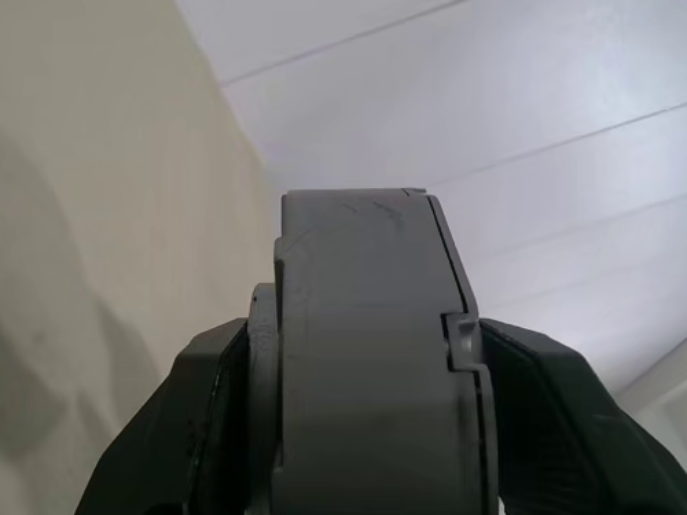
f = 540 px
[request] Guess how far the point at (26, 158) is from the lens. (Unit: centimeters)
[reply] About 22.0 centimetres
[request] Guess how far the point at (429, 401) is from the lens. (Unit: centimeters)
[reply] About 7.5 centimetres
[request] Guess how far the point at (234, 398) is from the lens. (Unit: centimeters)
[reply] About 7.9 centimetres
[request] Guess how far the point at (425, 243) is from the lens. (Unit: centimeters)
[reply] About 10.0 centimetres
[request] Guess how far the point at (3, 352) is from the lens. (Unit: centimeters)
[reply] About 16.8 centimetres
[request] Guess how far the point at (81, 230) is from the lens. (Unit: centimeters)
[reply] About 24.6 centimetres
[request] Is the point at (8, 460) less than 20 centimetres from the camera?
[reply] Yes
